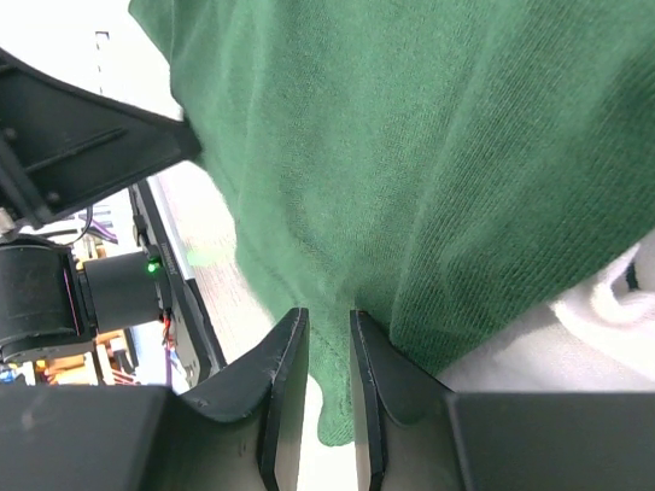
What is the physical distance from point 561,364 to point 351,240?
0.064 metres

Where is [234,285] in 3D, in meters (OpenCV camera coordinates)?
(-0.053, 0.023, 0.269)

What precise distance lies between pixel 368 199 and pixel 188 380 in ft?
1.111

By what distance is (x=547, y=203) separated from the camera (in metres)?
0.078

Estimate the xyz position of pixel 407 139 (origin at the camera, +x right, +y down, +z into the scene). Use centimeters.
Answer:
(1.8, -2.4, 10.9)

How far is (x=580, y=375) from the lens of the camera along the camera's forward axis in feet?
0.283

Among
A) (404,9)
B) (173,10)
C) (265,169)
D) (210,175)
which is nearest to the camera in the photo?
(404,9)

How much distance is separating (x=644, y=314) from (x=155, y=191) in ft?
1.257

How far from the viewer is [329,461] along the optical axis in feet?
0.648

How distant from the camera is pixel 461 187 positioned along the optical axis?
92 millimetres

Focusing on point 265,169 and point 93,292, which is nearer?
point 265,169

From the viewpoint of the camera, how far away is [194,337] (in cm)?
35.7

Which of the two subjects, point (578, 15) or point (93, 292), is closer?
point (578, 15)

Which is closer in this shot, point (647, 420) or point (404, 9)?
point (647, 420)

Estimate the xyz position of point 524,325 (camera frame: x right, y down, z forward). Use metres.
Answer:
(0.040, 0.016, 0.096)

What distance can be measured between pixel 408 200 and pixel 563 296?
0.139ft

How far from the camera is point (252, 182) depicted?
0.172m

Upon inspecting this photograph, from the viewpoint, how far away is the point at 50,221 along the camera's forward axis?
0.202 meters

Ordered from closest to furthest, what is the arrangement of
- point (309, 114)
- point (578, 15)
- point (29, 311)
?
point (578, 15)
point (309, 114)
point (29, 311)

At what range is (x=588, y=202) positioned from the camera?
0.237 feet

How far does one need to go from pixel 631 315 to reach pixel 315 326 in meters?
0.110

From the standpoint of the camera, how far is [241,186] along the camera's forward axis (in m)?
0.184

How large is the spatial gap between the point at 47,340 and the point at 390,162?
318 millimetres
